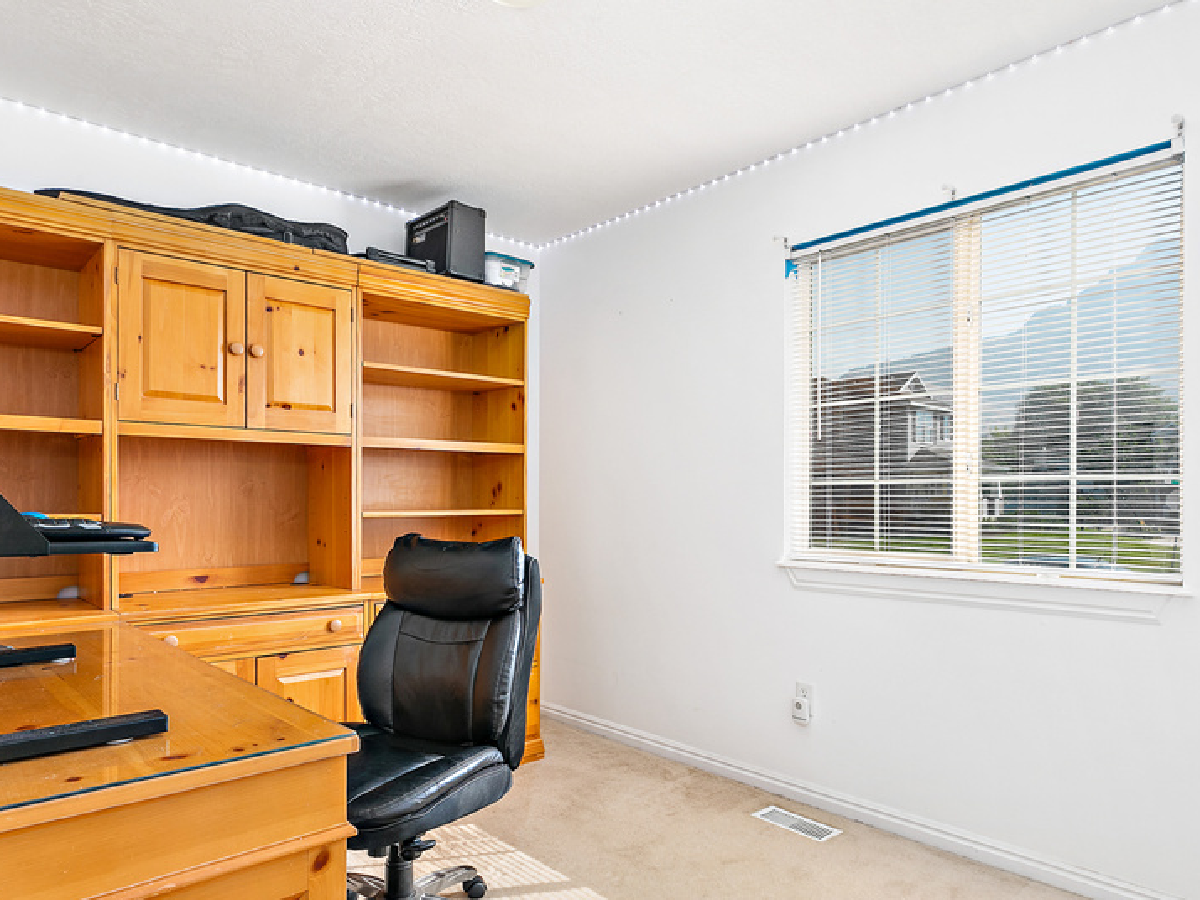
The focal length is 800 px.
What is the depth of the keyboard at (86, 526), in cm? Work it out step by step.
Endpoints: (26, 520), (151, 534)
True size ~ 15.5 cm
Apparent size = sqrt((151 - 26)**2 + (534 - 520)**2) = 126 px
Distance = focal length * true size / apparent size = 800 * 15.5 / 126 = 98.4 cm
